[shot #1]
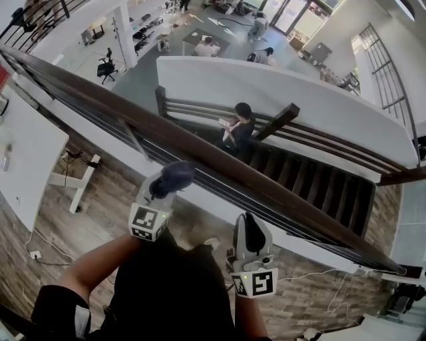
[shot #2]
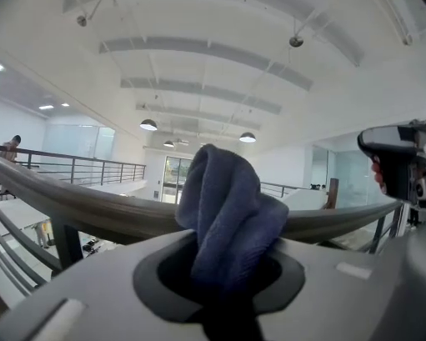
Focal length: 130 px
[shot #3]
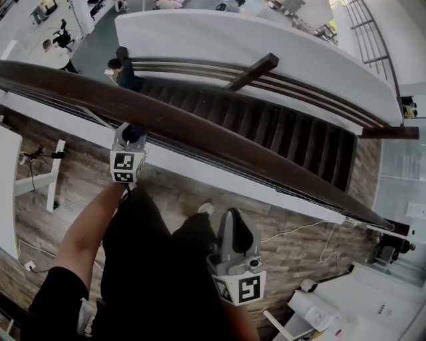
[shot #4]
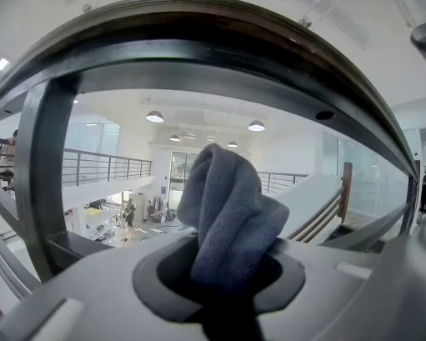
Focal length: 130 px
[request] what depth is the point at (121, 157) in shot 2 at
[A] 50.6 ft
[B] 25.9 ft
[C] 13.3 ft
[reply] C
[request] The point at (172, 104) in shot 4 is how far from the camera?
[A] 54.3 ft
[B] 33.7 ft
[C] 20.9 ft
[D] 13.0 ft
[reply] D
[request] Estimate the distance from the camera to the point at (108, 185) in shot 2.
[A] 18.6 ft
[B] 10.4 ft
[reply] B
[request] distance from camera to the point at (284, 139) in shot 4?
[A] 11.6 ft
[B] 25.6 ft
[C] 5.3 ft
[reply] A
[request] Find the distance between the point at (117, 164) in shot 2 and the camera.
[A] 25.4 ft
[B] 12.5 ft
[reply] B
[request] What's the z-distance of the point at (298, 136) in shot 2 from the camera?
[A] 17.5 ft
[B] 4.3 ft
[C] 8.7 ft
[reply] C
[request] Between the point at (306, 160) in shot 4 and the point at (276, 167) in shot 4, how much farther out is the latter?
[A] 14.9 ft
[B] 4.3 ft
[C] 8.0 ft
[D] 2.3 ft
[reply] B
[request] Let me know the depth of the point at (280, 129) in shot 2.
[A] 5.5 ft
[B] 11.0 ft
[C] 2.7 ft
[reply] B
